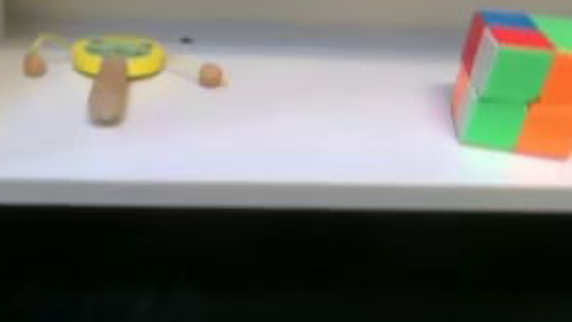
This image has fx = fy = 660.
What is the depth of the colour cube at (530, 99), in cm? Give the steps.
Real size: about 6.3 cm
Edge pixels: (522, 153), (544, 17)
Apparent size = sqrt((544 - 522)^2 + (153 - 17)^2) = 138 px
Depth = focal length * real size / apparent size = 660 * 6.3 / 138 = 30.1 cm
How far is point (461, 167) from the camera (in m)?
0.299
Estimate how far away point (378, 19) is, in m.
0.435
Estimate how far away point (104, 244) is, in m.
0.357
